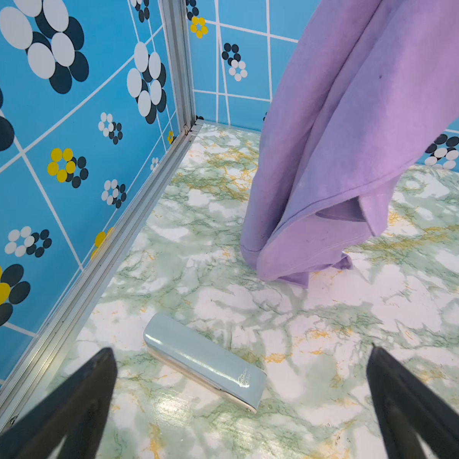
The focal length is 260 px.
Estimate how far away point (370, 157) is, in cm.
16.0
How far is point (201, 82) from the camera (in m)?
0.623
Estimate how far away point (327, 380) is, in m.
0.322
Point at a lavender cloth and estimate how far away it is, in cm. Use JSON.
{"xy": [391, 65], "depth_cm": 14.6}
